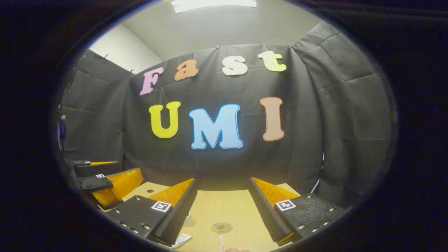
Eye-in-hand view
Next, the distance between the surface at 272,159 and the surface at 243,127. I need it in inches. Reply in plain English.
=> About 12.0 in, straight-line.
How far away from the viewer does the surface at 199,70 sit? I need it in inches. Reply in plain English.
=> It's about 27.8 in away.
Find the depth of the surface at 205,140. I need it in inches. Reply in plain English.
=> It's about 29.2 in away.
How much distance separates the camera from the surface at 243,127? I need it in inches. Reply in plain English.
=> The camera is 27.1 in from the surface at 243,127.
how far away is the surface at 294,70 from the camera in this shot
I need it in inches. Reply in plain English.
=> Somewhere near 23.1 in.
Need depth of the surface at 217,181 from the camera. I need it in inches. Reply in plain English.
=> About 29.8 in from the camera.
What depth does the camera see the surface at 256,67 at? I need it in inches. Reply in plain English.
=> Maybe 25.2 in.
